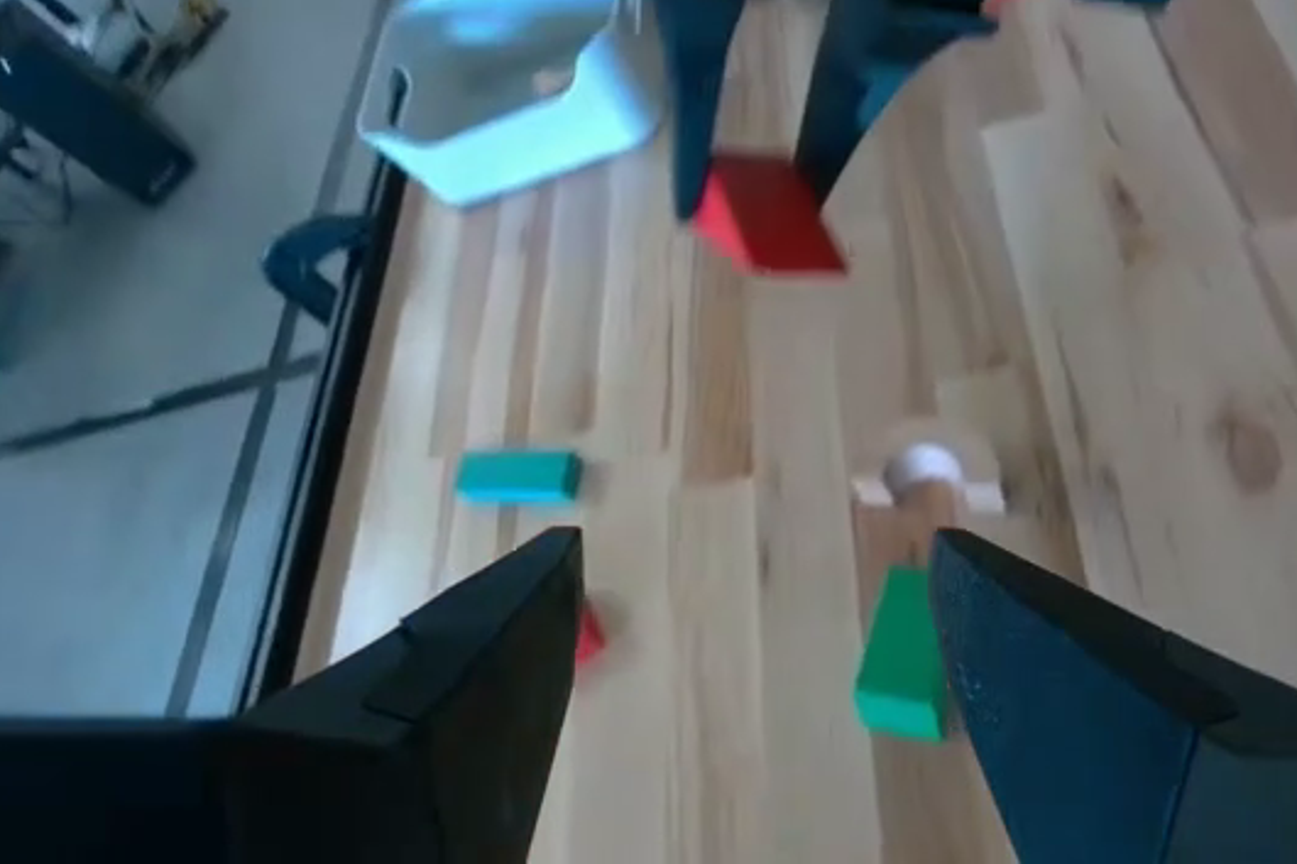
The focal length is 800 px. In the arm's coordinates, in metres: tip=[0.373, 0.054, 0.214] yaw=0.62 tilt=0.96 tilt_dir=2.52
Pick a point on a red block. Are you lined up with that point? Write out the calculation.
Red block: pixel (759, 219)
Where the gripper would land, going straight down: (994, 773)
Offset right in the image ≈ -0.017 m
Offset up in the image ≈ 0.123 m
Image right, in the arm's axes = (cos(yaw), sin(yaw)) = (cos(0.62), sin(0.62)) = (0.814, 0.581)
Image up, in the arm's axes = (-sin(yaw), cos(yaw)) = (-0.581, 0.814)
Move = offset right × image right + offset up × image up = -0.017 × (0.814, 0.581) + 0.123 × (-0.581, 0.814) = (-0.085, 0.090) m
Goal = tip + move = (0.373, 0.054) + (-0.085, 0.090) = (0.288, 0.144) m
Distance to move = √((-0.085)² + 0.090²) = 0.124 m
Lined up (within 0.02 m)? 0.124 ≥ 0.02, so no
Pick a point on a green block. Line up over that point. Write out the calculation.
Green block: pixel (901, 684)
Where the gripper would land, going straight down: (994, 773)
Offset right in the image ≈ -0.024 m
Offset up in the image ≈ 0.030 m
Image right, in the arm's axes = (cos(yaw), sin(yaw)) = (cos(0.62), sin(0.62)) = (0.814, 0.581)
Image up, in the arm's axes = (-sin(yaw), cos(yaw)) = (-0.581, 0.814)
Move = offset right × image right + offset up × image up = -0.024 × (0.814, 0.581) + 0.030 × (-0.581, 0.814) = (-0.037, 0.010) m
Goal = tip + move = (0.373, 0.054) + (-0.037, 0.010) = (0.336, 0.064) m
Distance to move = √((-0.037)² + 0.010²) = 0.038 m
Already lined up (within 0.02 m)? 0.038 ≥ 0.02, so no
